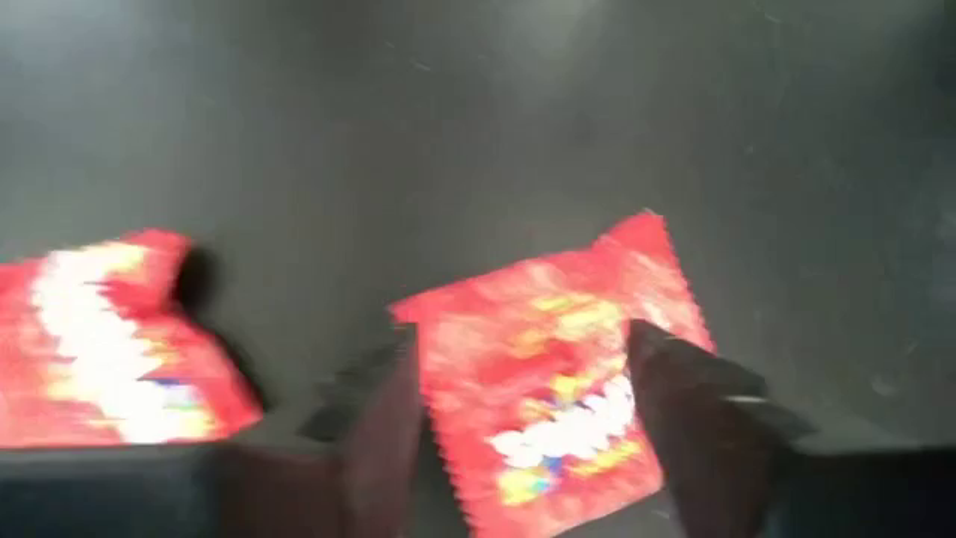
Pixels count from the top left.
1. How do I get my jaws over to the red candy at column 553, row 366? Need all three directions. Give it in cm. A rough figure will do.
Right 1 centimeter; down 2 centimeters; forward 2 centimeters
